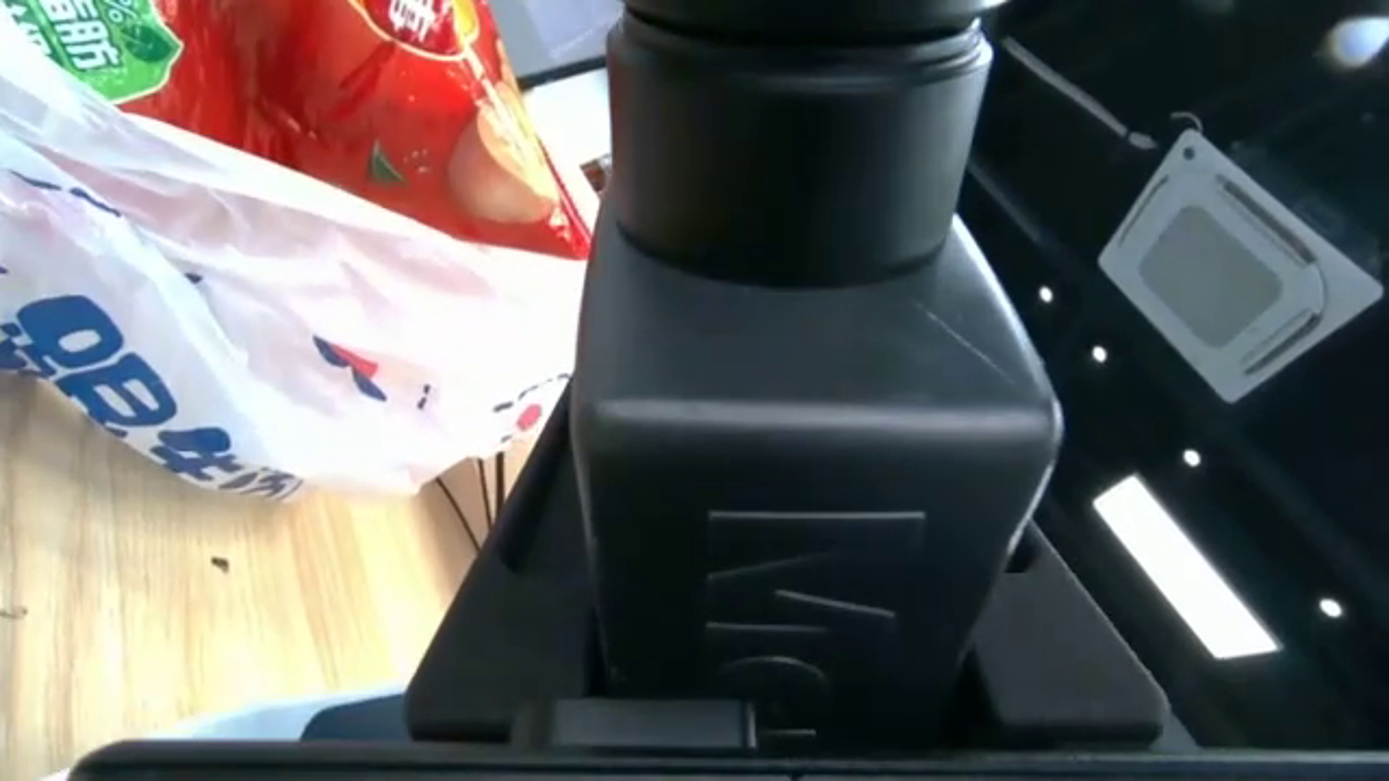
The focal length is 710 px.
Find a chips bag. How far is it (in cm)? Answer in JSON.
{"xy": [359, 87], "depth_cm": 20.1}
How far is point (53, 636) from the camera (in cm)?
12.4
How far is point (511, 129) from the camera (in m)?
0.24
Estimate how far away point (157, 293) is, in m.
0.14
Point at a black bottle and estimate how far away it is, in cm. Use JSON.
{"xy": [817, 415], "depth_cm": 5.4}
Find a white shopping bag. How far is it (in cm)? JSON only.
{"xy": [291, 339], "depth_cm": 17.4}
